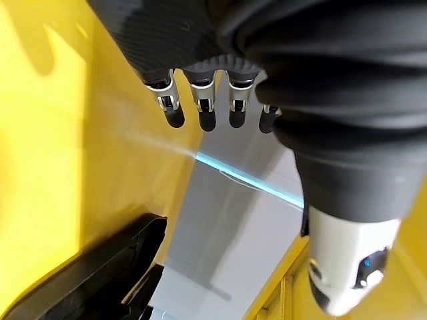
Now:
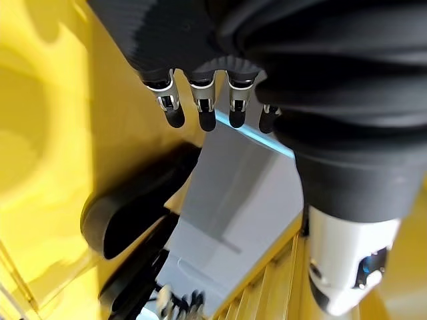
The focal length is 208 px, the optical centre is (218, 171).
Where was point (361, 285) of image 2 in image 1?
on the gripper
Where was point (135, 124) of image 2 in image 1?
[121, 186]
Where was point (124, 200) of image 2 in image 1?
[107, 263]
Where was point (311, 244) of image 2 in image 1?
on the gripper
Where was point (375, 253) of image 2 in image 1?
on the gripper
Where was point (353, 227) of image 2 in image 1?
on the gripper
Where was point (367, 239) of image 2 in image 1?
on the gripper
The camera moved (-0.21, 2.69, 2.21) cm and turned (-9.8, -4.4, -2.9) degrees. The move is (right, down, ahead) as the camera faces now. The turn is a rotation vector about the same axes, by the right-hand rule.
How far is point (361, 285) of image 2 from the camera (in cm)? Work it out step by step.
In image 1: it moves with the camera, so can't triangulate
Depth ≈ 7.0 cm
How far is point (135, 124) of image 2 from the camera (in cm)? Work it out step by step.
In image 1: (121, 186)
Lens distortion: small
Without the rotation = (121, 186) rotated by (9.8, 4.4, 2.9) degrees = (140, 146)
Disparity in y = 146 − 124 = 22 px
Pixels from centre = 146 − 171 = -25 px
Depth = (focal length × move down − pixels from centre × move ahead) ÷ disparity = (208 × 2.69 − (-25) × 2.21) ÷ 22 = (559.52 − (-55.25)) ÷ 22 = 614.77 ÷ 22 = 27.9 cm
